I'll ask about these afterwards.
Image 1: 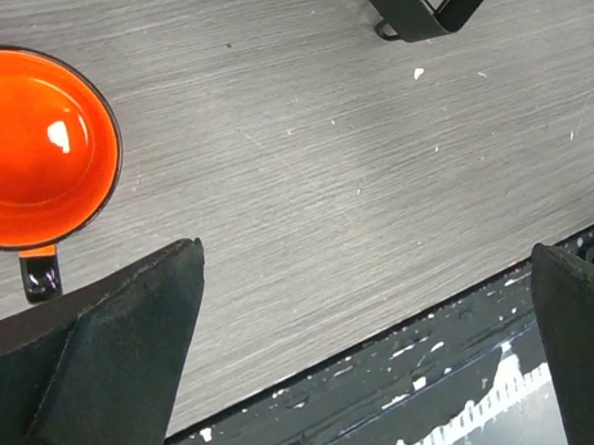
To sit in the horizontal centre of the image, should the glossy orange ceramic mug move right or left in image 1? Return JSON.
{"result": "right"}

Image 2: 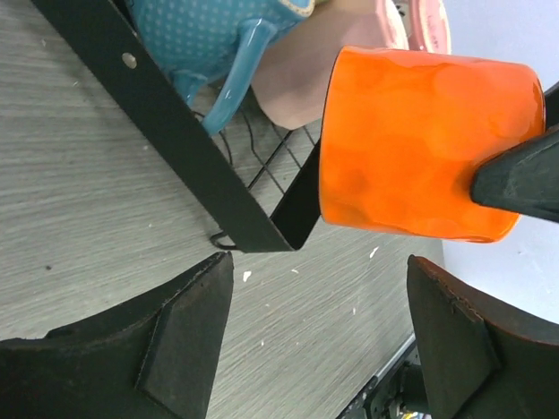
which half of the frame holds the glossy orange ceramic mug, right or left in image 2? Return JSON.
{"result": "right"}

